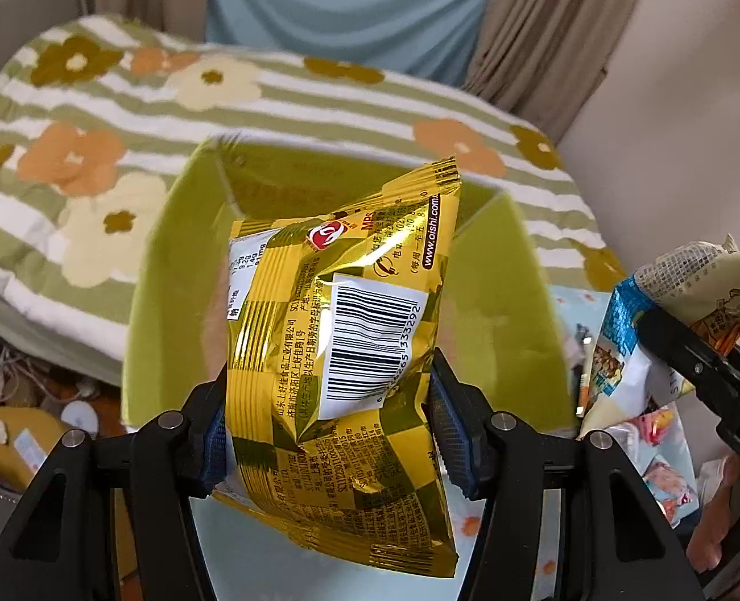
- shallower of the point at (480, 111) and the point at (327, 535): The point at (327, 535).
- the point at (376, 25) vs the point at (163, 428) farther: The point at (376, 25).
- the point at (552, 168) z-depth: 1.04 meters.
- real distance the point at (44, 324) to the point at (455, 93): 1.38 meters.
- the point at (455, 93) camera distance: 1.10 meters.
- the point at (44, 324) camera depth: 0.38 meters.
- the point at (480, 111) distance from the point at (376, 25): 0.54 meters.
